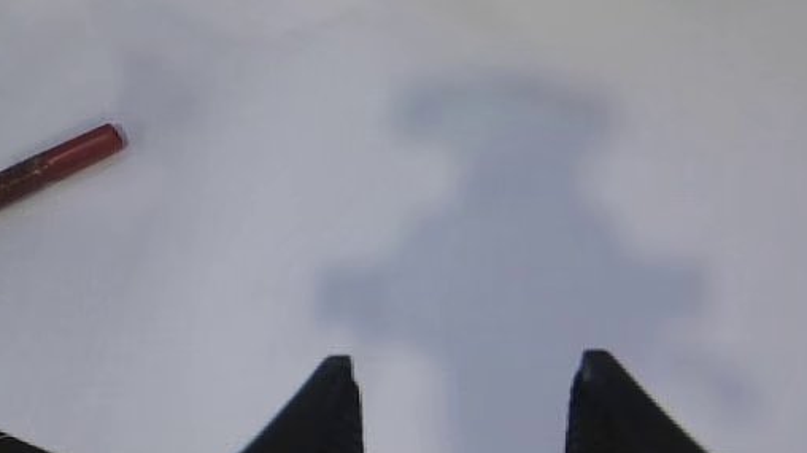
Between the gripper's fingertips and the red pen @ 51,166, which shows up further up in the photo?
The red pen @ 51,166 is further up in the photo.
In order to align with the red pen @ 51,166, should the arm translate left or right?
That's left.
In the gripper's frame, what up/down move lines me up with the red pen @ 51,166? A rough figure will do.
You'd move 5 cm down.
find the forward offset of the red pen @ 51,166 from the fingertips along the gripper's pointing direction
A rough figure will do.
23 cm.
